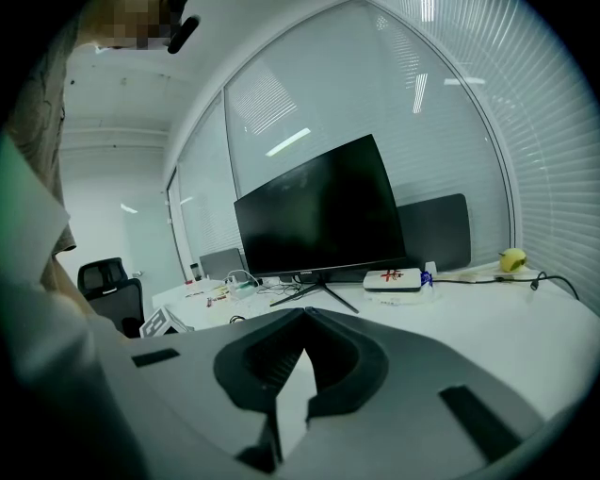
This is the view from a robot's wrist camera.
Quick one: depth of the surface at (251, 206)? Answer: 57.4 cm.
Quick one: depth of the surface at (404, 147)? Answer: 37.7 cm.
Quick one: depth of the surface at (226, 232)? Answer: 99.5 cm.
Quick one: depth of the surface at (343, 280)? Answer: 54.2 cm.
Quick one: depth of the surface at (257, 155)? Answer: 72.0 cm.
